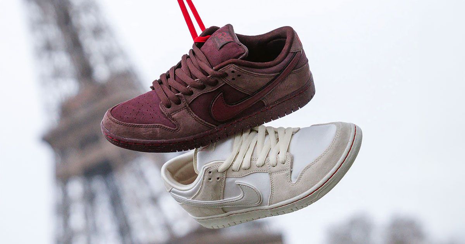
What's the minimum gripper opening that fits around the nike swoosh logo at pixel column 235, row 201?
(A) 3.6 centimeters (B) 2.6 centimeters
(A)
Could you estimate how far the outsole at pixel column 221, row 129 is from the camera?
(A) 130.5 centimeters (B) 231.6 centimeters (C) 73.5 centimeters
(C)
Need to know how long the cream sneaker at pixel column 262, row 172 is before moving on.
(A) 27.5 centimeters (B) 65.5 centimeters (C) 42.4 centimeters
(A)
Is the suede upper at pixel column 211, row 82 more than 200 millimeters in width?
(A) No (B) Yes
(A)
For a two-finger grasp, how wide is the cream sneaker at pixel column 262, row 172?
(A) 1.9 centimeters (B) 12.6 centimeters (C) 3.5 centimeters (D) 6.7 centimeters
(B)
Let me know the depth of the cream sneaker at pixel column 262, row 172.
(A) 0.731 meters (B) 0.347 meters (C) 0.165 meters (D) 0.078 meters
(A)
